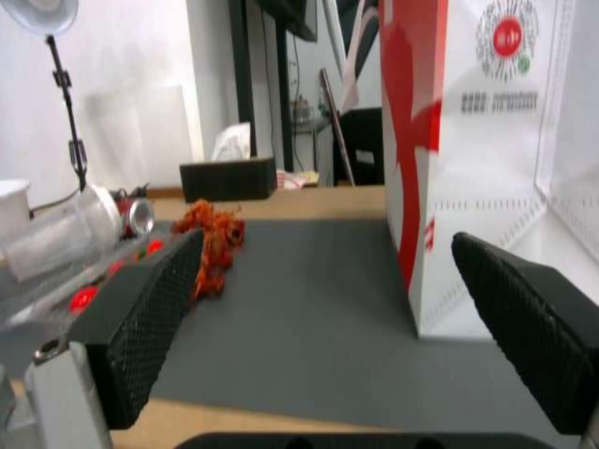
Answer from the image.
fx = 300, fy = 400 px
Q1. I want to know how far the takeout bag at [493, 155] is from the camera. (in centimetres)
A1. Maybe 22.9 cm.

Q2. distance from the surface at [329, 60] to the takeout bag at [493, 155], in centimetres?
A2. It comes to 257.5 cm.

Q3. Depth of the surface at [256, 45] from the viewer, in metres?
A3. Maybe 1.044 m.

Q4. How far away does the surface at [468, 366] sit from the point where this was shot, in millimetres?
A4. Somewhere near 236 mm.

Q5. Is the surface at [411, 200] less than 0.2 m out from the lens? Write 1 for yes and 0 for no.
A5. 0

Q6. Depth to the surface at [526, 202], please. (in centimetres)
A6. It's about 23.2 cm away.

